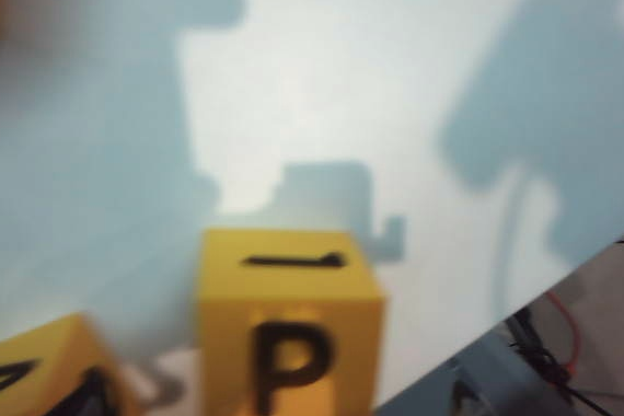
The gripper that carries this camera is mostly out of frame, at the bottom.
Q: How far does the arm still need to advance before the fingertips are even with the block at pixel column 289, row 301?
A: 36 mm ahead.
